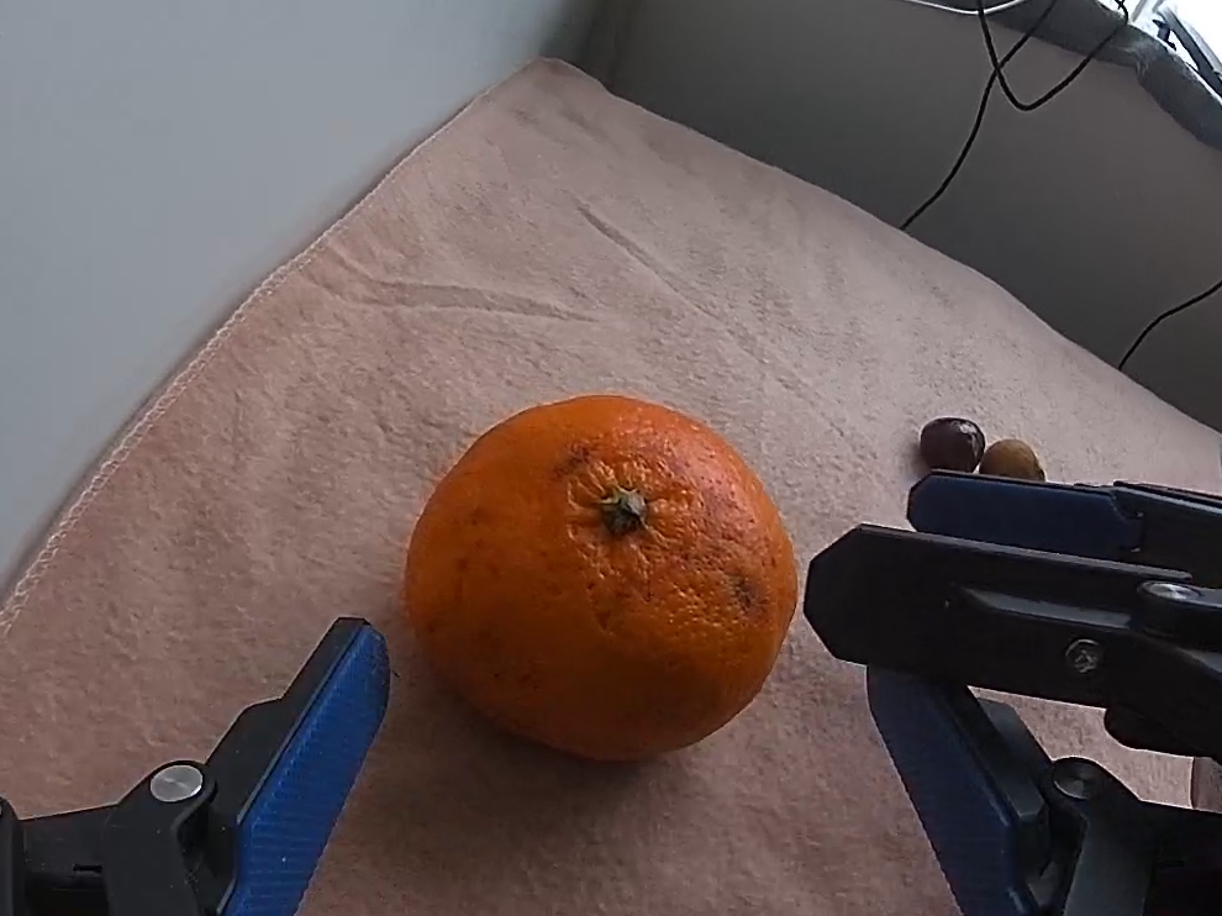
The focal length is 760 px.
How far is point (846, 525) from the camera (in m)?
0.216
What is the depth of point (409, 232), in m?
0.228
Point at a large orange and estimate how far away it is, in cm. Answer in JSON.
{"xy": [599, 572], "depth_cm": 11.7}
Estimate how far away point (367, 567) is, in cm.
15.1
